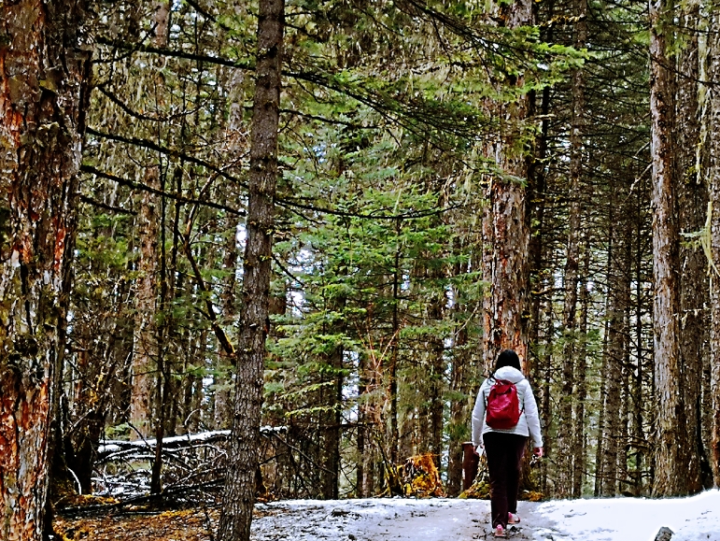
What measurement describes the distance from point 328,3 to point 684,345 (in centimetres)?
1095

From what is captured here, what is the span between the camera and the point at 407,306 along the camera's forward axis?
14369mm

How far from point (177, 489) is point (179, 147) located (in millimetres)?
4732

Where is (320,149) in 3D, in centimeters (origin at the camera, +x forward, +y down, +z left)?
(1540, -269, 86)

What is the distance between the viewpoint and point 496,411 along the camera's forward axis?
8117mm

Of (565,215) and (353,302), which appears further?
(565,215)

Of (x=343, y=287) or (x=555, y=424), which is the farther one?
(x=555, y=424)

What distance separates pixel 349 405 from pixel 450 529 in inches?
285

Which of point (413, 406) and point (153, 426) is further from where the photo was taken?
point (413, 406)

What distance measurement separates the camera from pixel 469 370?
18815 millimetres

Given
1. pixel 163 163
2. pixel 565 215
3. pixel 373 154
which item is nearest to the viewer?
pixel 163 163

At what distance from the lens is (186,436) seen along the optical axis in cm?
1014

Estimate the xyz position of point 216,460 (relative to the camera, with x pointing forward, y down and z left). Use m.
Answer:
(9.49, 2.49, 1.89)

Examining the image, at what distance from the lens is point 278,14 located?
6205mm

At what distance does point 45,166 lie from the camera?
2.66m

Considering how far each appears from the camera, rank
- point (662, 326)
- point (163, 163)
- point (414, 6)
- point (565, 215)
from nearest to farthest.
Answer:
point (414, 6)
point (163, 163)
point (662, 326)
point (565, 215)

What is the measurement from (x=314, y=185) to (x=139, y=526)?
6.04 m

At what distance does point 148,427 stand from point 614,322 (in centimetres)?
1213

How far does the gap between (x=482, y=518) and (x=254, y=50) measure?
20.5 ft

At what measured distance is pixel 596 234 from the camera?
22458mm

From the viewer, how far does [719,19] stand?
1301 cm

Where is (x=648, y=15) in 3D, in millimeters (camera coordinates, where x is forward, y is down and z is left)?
(12844, -4906, -5550)

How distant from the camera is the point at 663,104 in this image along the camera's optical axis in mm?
11125
